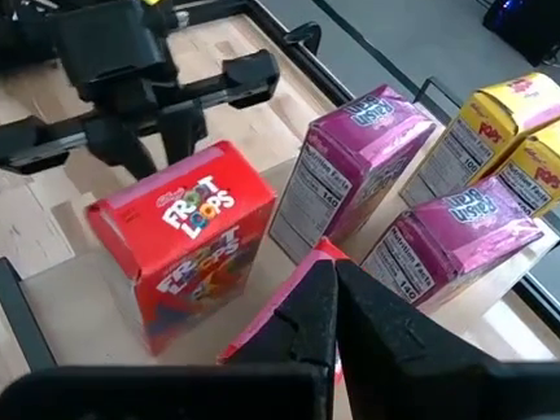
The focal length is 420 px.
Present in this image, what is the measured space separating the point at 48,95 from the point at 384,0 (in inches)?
100.21

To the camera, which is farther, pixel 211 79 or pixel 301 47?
pixel 301 47

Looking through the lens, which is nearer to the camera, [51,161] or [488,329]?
[51,161]

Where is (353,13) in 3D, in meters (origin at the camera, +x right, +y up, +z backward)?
(0.435, 1.162, -2.446)

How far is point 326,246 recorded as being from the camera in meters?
0.182

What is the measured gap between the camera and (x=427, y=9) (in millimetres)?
2628

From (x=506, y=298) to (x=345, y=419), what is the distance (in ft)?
1.143

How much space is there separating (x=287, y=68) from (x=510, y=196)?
19.85 inches

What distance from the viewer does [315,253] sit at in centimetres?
18.0

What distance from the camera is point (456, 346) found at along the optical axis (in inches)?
2.44

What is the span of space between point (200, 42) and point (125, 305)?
0.499 meters

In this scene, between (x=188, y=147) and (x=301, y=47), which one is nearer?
(x=188, y=147)

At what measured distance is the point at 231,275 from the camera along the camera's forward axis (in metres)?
0.239

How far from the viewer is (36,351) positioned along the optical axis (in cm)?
21.9

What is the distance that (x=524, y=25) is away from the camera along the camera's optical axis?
8.022ft

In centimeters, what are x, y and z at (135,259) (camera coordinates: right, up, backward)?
(-5.5, -1.9, -16.4)

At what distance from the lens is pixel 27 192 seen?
46.2 cm

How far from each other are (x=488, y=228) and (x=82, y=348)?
23.6cm

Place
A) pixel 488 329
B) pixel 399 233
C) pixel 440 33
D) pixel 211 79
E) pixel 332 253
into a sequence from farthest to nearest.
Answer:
1. pixel 440 33
2. pixel 488 329
3. pixel 211 79
4. pixel 399 233
5. pixel 332 253

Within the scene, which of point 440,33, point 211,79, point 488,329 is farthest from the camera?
point 440,33

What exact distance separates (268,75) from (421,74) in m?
2.216

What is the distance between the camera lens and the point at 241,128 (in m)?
0.575

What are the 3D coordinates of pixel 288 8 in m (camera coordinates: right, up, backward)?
(0.049, 1.137, -2.346)
